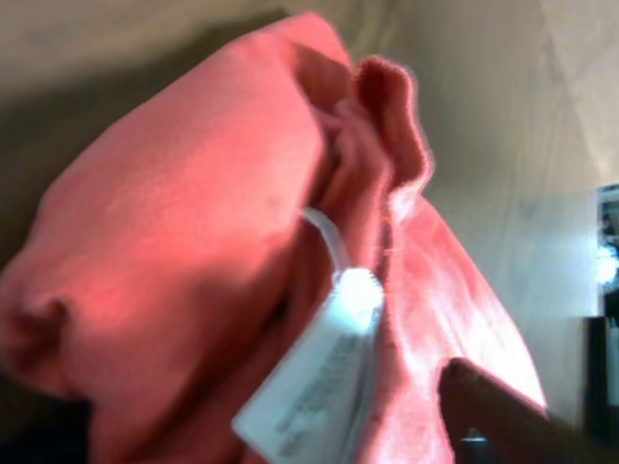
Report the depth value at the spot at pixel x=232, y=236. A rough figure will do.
4 inches

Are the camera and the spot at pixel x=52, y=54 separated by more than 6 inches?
no

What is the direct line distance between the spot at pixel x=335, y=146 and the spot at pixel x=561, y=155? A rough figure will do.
21 inches

